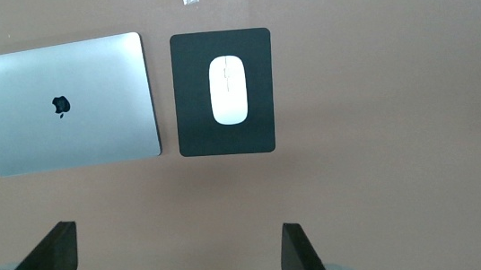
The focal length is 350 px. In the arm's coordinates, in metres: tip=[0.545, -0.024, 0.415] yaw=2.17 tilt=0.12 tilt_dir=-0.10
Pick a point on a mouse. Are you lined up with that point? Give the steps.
Mouse: at (228, 87)
Where the gripper would land: (215, 91)
Error right in the image ≈ 0.020 m
Error up in the image ≈ 0.007 m
Image right, in the arm's axes = (cos(yaw), sin(yaw)) = (cos(2.17), sin(2.17)) = (-0.564, 0.826)
Image up, in the arm's axes = (-sin(yaw), cos(yaw)) = (-0.826, -0.564)
Move = error right · image right + error up · image up = 0.020 · (-0.564, 0.826) + 0.007 · (-0.826, -0.564) = (-0.017, 0.013) m
Target = tip + move = (0.545, -0.024) + (-0.017, 0.013) = (0.528, -0.011) m
Length of the move = √((-0.017)² + 0.013²) = 0.021 m
Lined up (within 0.02 m)? 0.021 ≥ 0.02, so no
